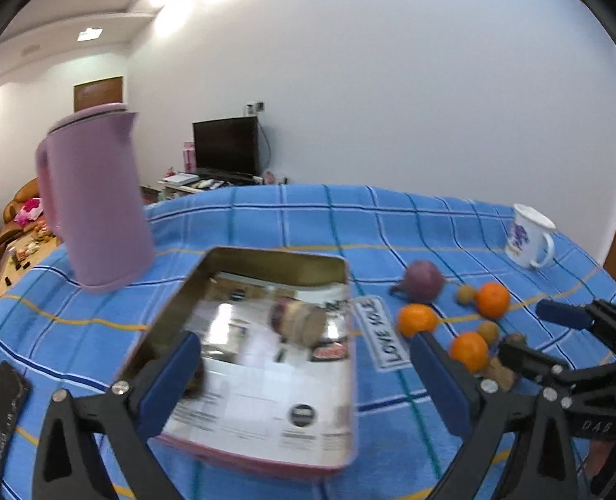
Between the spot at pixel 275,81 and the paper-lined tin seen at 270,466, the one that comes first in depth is the paper-lined tin seen at 270,466.
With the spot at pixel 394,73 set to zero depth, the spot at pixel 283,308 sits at -89.1 cm.
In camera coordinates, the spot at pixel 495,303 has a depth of 22.7 cm.
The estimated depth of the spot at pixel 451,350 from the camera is 18.4 cm.
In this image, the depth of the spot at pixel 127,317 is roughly 21.2 cm.
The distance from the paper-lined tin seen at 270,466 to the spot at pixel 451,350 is 17.4 cm.
